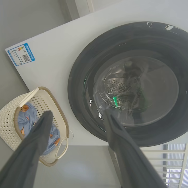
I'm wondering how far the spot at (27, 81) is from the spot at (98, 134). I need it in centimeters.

38.7 centimeters

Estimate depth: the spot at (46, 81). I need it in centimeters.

51.6 centimeters

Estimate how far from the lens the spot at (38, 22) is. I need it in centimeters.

72.5 centimeters

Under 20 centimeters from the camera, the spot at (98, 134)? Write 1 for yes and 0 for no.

0

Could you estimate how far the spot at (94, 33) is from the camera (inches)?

15.3 inches

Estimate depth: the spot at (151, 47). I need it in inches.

15.2 inches

